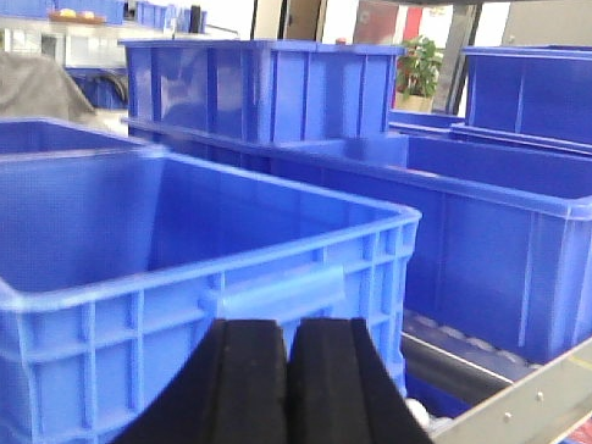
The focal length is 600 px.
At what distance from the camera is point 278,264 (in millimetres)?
356

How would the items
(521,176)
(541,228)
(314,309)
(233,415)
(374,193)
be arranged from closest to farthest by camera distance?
(233,415), (314,309), (541,228), (374,193), (521,176)

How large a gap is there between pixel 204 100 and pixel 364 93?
0.886 feet

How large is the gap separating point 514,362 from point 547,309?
0.07 m

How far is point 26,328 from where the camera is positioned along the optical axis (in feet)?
0.88

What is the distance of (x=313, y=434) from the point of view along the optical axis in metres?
0.08

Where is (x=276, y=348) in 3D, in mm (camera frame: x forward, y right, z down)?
(105, -3, 22)

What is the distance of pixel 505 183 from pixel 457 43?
70.6 centimetres

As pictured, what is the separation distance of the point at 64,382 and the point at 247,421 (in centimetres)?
23.1

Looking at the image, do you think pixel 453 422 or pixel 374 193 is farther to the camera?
pixel 374 193

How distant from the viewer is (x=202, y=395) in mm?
91

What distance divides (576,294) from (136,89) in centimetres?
79.5

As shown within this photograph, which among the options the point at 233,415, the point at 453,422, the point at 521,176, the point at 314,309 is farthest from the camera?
the point at 521,176

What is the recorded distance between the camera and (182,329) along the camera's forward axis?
0.32m

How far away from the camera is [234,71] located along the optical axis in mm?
905

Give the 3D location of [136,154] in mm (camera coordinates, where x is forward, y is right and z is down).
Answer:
(695, -187, -79)

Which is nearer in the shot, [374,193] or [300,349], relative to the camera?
[300,349]

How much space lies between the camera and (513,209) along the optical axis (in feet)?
1.97

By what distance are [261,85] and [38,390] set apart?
2.171 feet

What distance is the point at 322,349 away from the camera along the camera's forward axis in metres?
0.11

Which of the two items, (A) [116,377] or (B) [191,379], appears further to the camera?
(A) [116,377]

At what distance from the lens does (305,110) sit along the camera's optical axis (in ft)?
3.08

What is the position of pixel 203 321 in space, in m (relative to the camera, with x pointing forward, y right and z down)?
(0.331, -0.051, 0.054)
